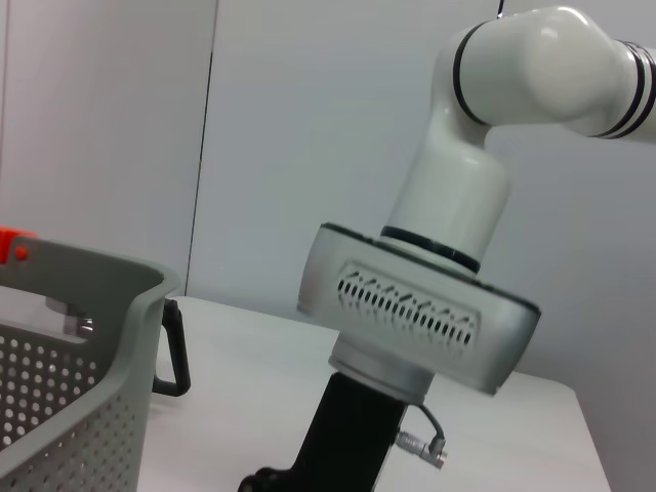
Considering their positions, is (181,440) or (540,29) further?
(181,440)

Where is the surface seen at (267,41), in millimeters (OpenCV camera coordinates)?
(-77, -298, 895)

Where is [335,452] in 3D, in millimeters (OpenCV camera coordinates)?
(9, 122, 378)

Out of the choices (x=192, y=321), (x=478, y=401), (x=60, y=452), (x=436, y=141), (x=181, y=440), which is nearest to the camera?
(x=60, y=452)

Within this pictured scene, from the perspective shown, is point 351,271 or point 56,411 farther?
point 56,411

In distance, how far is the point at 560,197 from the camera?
866 mm

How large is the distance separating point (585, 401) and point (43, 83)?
806 millimetres

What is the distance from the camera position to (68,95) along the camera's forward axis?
25.30 inches

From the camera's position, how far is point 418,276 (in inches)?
13.37

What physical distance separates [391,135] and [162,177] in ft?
1.063

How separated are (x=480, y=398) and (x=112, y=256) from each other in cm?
50.7

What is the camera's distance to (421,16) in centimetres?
85.8

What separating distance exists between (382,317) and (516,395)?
1.639ft

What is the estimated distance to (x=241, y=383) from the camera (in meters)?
0.682

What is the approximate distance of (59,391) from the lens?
415 mm

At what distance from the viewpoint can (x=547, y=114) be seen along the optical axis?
1.179 feet

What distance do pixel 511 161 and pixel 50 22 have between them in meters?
0.594

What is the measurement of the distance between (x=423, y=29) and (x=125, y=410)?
0.699m

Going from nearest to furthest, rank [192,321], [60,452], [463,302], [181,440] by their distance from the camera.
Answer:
[60,452] → [463,302] → [181,440] → [192,321]

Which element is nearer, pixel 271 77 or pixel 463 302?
pixel 463 302

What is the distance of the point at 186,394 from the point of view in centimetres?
63.8

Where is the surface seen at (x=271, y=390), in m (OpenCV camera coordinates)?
(-0.054, 0.151, 0.676)

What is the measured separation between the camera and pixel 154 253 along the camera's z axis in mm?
872
